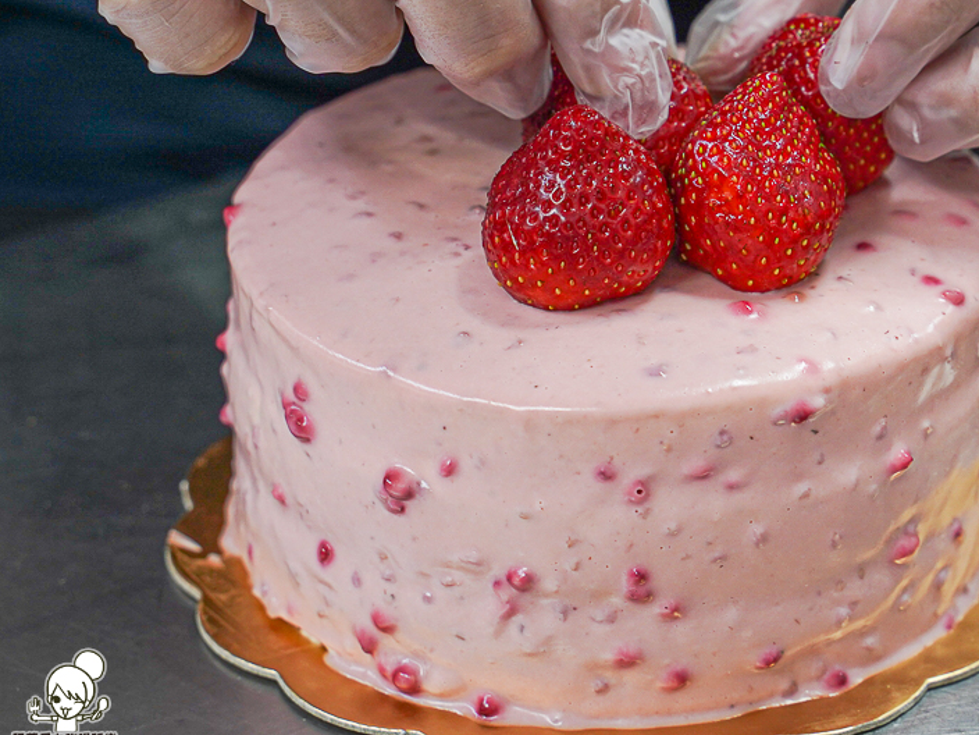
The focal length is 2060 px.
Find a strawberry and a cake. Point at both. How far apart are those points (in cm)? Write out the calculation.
Strawberry: pixel (755, 190), depth ≈ 41.4 cm
Cake: pixel (605, 439), depth ≈ 40.2 cm
Gap in the image plane ≈ 5.8 cm
Depth gap = 41.4 − 40.2 = 1.2 cm
Distance = √(gap in the image plane² + depth gap²) = √(5.8² + 1.2²) = 5.9 cm
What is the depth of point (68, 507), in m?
0.50
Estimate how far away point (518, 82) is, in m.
0.44
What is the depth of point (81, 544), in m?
0.49
